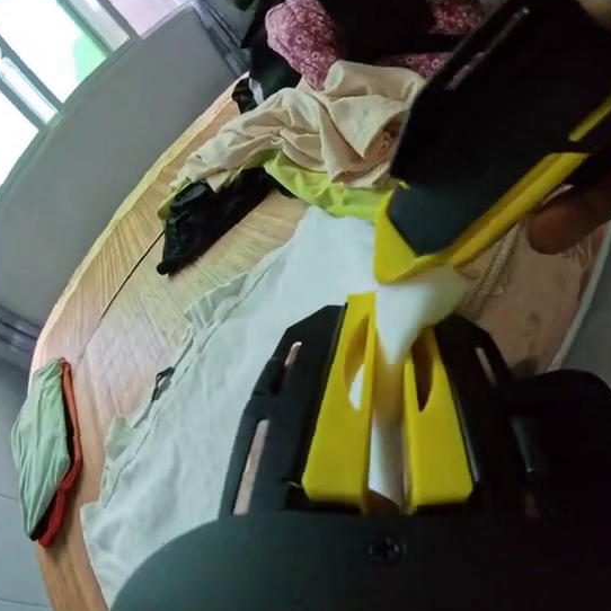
> is the spot at pixel (x=217, y=361) closer than 220 millimeters to the camera
Reply YES or NO.
NO
> Distance of the spot at pixel (x=220, y=409) from the lens?
339 millimeters
> Distance of the spot at pixel (x=285, y=307) from the lens?
345 millimeters
> Where along the depth axis is the spot at pixel (x=596, y=328), counting from the camera?
568 millimeters
> Which one is less deep in the scene, the spot at pixel (x=118, y=136) or the spot at pixel (x=375, y=29)?
the spot at pixel (x=375, y=29)
> Judge whether the spot at pixel (x=121, y=212) lies more than 900 millimeters away from the camera. Reply YES or NO.
YES
> What is the true 3D distance from the spot at pixel (x=220, y=409) to the spot at pixel (x=285, y=307)?
133 millimeters
> Checking: how far is the spot at pixel (x=121, y=212) from the spot at pixel (x=596, y=328)?
1745 millimeters
